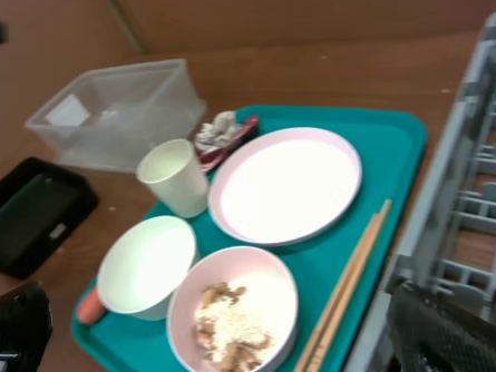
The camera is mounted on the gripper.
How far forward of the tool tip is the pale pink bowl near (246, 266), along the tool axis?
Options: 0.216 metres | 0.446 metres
0.216 metres

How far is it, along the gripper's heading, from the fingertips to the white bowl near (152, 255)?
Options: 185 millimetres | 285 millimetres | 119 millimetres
285 millimetres

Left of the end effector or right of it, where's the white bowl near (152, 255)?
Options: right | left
left

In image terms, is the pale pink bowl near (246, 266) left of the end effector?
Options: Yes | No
No

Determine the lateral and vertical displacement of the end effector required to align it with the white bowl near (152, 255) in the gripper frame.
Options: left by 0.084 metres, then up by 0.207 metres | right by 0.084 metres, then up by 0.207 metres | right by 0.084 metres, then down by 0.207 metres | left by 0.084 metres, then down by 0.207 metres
left by 0.084 metres, then down by 0.207 metres

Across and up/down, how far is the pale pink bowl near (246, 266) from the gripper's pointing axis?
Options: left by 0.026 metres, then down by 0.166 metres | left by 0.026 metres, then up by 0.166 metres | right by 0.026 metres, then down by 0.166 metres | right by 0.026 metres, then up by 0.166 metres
right by 0.026 metres, then down by 0.166 metres

